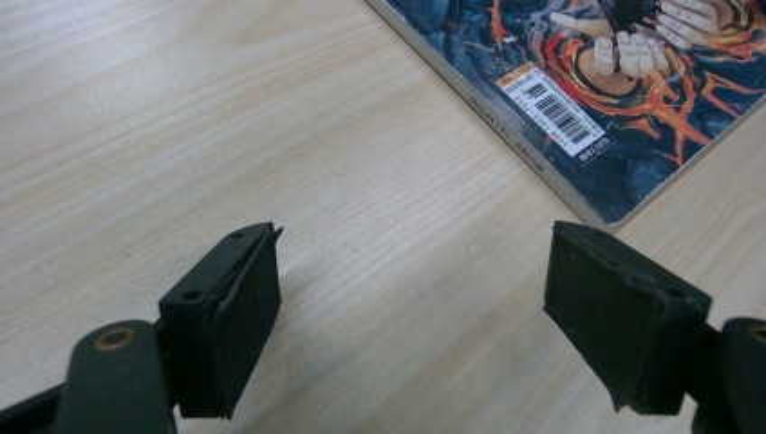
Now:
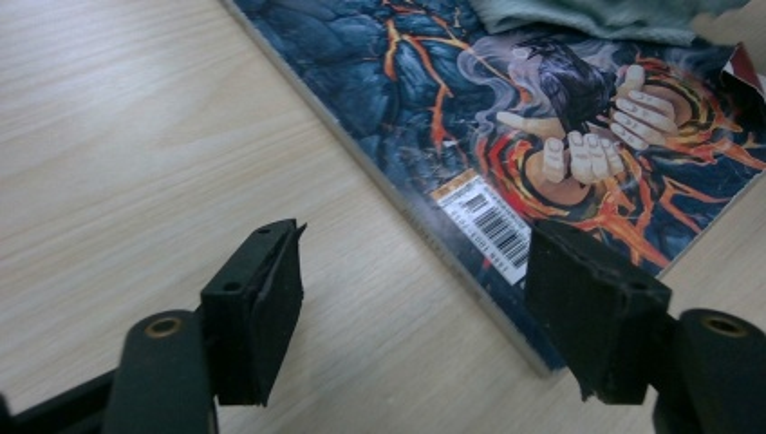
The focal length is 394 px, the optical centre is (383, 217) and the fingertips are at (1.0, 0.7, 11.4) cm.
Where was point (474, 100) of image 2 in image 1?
[528, 2]
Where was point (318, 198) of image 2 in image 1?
[389, 89]
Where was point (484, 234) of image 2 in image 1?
[545, 116]
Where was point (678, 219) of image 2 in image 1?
[718, 107]
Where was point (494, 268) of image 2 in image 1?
[555, 143]
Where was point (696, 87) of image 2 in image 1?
out of view
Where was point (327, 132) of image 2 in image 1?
[393, 32]
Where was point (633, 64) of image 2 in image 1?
out of view
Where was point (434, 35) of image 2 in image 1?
out of view
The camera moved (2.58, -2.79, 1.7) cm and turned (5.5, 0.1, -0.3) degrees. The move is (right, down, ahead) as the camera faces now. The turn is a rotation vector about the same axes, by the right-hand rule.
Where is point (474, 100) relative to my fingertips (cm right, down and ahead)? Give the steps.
Same point in image 1: (528, 2)
Lens distortion: small
Without the rotation = (528, 2) rotated by (-5.5, -0.1, 0.3) degrees = (522, 50)
Disparity in y = 50 - 100 = -50 px
Pixels from centre = 50 - 217 = -167 px
Depth = (focal length · move down - pixels from centre · move ahead) / disparity = (394 · (-2.79) - (-167) · 1.7) / (-50) = (-1099.26 - (-283.9)) / (-50) = -815.36 / (-50) = 16.3 cm
Right of the camera = (x - centre x) · depth / focal length = (474 - 383) · 16.3 / 394 = 3.8 cm
Down from the camera = (y - centre y) · depth / focal length = (100 - 217) · 16.3 / 394 = -4.8 cm
Offset = (right, down, depth) - fingertips = (3.8, -4.8, 16.3) - (1.0, 0.7, 11.4) = (2.8, -5.5, 4.9) cm
Is that point where the fingertips would close? no
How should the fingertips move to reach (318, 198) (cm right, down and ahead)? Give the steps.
Same point in image 1: (389, 89)
Lens distortion: small
Without the rotation = (389, 89) rotated by (-5.5, -0.1, 0.3) degrees = (389, 130)
Disparity in x = 389 - 318 = 71 px
Pixels from centre = 389 - 383 = 6 px
Depth = (focal length · move right - pixels from centre · move ahead) / disparity = (394 · 2.58 - 6 · 1.7) / 71 = (1016.52 - 10.2) / 71 = 1006.32 / 71 = 14.2 cm
Right of the camera = (x - centre x) · depth / focal length = (318 - 383) · 14.2 / 394 = -2.3 cm
Down from the camera = (y - centre y) · depth / focal length = (198 - 217) · 14.2 / 394 = -0.7 cm
Offset = (right, down, depth) - fingertips = (-2.3, -0.7, 14.2) - (1.0, 0.7, 11.4) = (-3.3, -1.4, 2.8) cm
Is that point where the fingertips would close? no
